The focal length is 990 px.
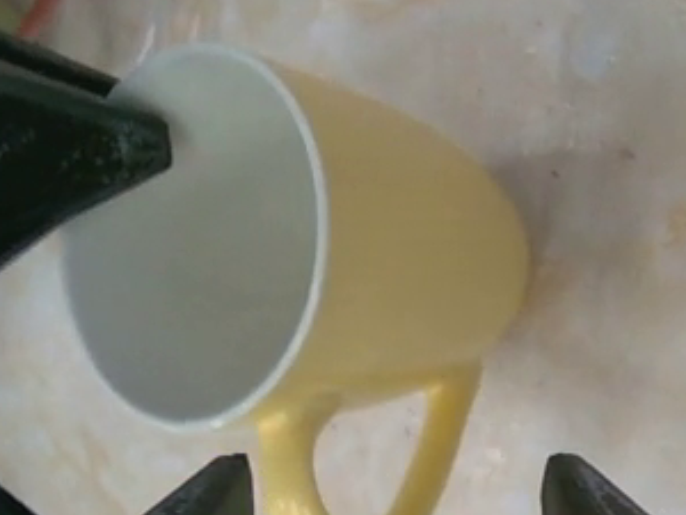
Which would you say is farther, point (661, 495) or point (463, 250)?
point (661, 495)

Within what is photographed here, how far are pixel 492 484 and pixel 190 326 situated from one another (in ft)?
0.36

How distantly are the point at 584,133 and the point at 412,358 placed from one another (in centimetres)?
9.5

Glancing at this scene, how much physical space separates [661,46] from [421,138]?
0.08 meters

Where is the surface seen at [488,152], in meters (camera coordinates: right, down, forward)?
(0.044, -0.031, 0.298)

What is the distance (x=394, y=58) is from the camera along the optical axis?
32.1 cm

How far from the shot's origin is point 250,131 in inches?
9.35

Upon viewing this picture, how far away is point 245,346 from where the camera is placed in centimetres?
24.2

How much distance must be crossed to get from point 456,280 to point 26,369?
0.923 ft

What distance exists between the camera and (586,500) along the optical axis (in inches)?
4.55

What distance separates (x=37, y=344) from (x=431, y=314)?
273mm

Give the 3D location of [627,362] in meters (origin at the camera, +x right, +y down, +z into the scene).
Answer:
(0.079, 0.029, 0.267)

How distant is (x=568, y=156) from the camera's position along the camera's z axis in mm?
280

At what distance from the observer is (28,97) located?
0.20 metres

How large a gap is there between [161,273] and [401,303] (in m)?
0.07

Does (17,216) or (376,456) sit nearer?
(17,216)

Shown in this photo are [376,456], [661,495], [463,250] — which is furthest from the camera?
[376,456]

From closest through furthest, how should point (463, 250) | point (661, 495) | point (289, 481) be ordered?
point (289, 481) < point (463, 250) < point (661, 495)

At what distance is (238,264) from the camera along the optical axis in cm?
25.7

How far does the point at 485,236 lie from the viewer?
246 millimetres

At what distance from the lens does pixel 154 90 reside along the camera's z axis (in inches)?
8.87

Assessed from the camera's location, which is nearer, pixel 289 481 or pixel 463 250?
pixel 289 481

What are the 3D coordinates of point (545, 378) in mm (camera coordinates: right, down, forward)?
(59, 35, 284)
